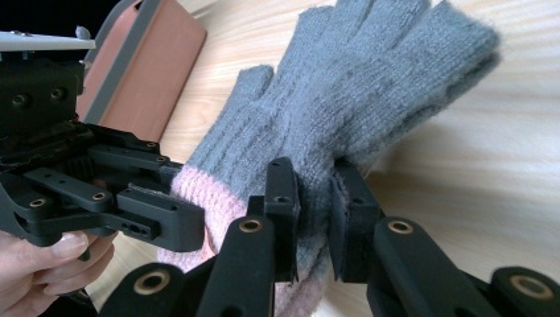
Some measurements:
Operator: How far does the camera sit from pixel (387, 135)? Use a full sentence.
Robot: The distance between the lens and pixel (387, 135) is 9.2 cm.
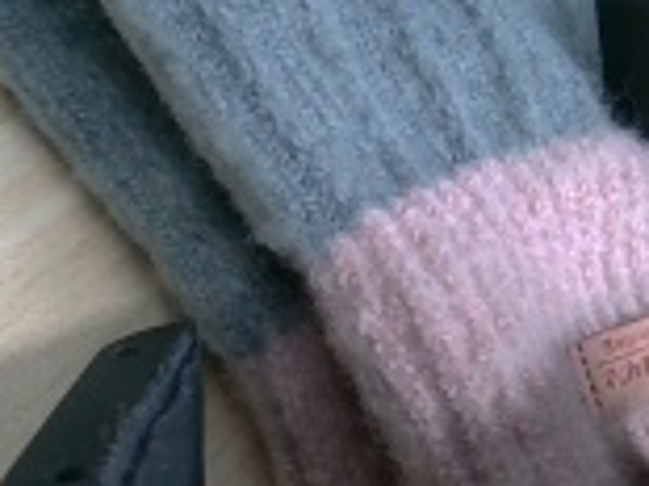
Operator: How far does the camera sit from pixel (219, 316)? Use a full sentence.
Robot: The distance between the lens and pixel (219, 316) is 10.8 cm.
